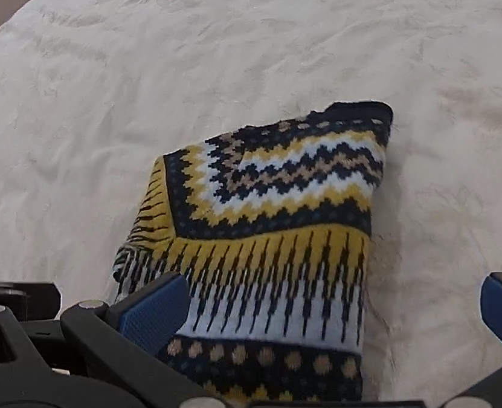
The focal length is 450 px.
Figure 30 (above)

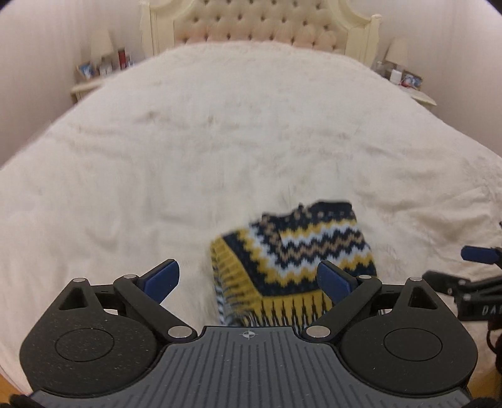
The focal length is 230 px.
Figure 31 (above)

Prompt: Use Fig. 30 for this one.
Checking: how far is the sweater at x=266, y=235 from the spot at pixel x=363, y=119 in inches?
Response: 5 in

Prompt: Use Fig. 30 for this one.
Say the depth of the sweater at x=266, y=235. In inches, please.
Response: 13 in

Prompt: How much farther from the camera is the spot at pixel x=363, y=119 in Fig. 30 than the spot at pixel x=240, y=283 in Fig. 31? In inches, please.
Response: 4 in

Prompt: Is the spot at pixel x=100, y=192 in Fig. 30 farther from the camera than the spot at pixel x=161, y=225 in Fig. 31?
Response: yes

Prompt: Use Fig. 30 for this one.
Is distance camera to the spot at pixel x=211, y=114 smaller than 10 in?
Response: no

